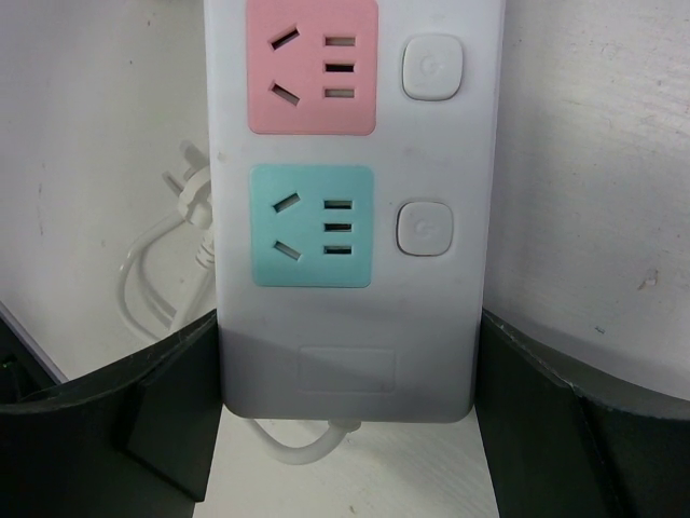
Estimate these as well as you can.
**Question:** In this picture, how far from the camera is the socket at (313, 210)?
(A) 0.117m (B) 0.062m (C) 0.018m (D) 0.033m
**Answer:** A

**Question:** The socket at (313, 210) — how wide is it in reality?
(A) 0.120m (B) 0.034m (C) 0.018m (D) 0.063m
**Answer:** B

